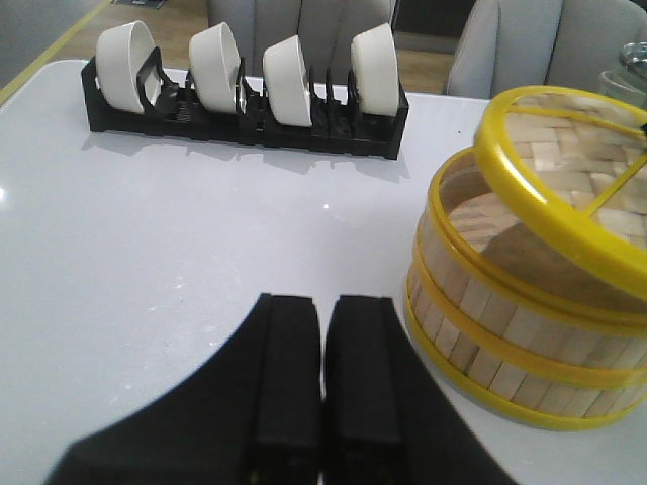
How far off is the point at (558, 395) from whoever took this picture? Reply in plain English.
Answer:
Relative to the camera, the point at (558, 395) sits at a depth of 36 cm.
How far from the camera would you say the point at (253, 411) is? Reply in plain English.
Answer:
The point at (253, 411) lies at roughly 8 cm from the camera.
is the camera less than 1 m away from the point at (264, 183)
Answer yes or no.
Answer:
yes
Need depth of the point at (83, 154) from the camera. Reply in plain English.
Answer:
The point at (83, 154) appears at a camera distance of 60 cm.
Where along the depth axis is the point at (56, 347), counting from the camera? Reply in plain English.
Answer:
The range from the camera to the point at (56, 347) is 39 cm.
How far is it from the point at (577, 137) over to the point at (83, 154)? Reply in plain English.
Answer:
A straight line from the point at (577, 137) to the point at (83, 154) would be 53 cm long.
